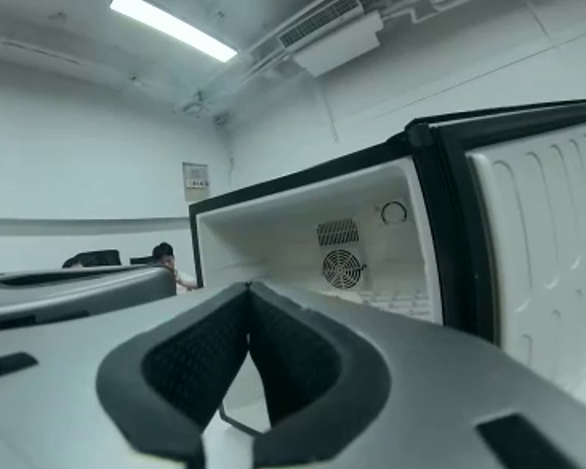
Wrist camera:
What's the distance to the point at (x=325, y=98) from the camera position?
8.7 ft
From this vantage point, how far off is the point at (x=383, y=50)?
7.1 ft
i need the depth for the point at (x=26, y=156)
4.4 ft
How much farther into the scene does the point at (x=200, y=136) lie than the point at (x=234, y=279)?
8.7 ft
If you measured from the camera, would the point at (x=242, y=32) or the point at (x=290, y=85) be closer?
the point at (x=242, y=32)
